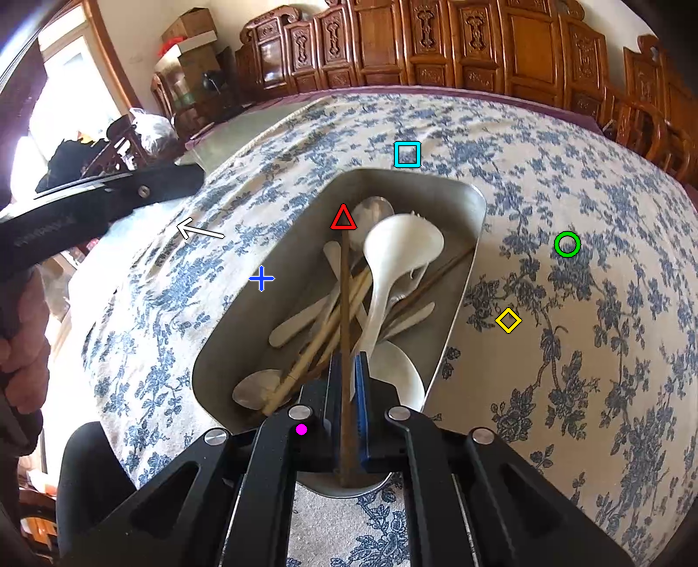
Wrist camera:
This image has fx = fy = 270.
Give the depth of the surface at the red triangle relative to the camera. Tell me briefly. Depth: 22.2 centimetres.
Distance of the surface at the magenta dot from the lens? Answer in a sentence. The camera is 7.3 centimetres from the surface at the magenta dot.
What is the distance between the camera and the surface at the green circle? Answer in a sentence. It's about 18.1 centimetres away.
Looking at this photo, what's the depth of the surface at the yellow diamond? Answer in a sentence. The camera is 16.1 centimetres from the surface at the yellow diamond.
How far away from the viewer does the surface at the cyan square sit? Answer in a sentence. I'd estimate 30.4 centimetres.
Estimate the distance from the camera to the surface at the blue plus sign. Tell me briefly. Looks like 16.6 centimetres.
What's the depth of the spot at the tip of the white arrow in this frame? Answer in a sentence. It's 34.1 centimetres away.
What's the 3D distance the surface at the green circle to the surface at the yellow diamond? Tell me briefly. Best guess: 11.1 centimetres.
